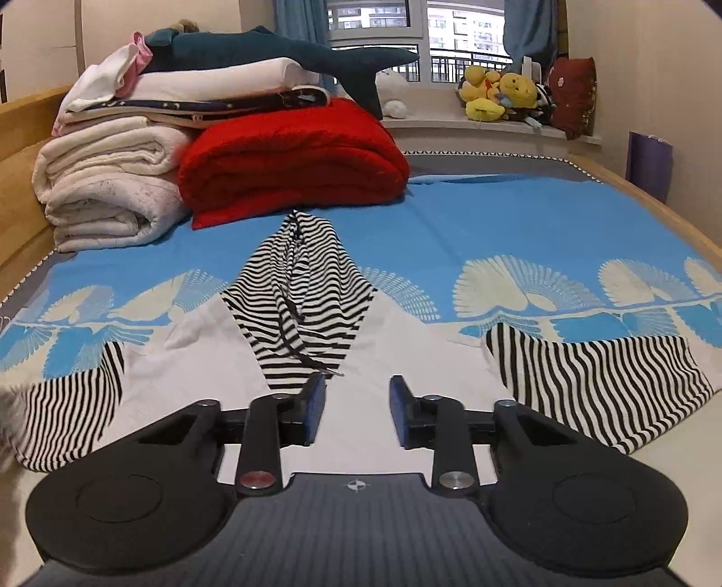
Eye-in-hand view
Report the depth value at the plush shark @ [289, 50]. I'd say 73.3 cm.
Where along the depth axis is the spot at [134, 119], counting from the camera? I'd estimate 67.5 cm.
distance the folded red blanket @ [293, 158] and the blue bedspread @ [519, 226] About 53.2 cm apart.
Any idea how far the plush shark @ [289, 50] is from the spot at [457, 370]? Roughly 91.0 cm.
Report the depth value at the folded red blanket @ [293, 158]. It's roughly 71.5 cm from the lens.
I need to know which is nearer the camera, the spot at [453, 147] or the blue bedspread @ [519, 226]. The blue bedspread @ [519, 226] is closer.
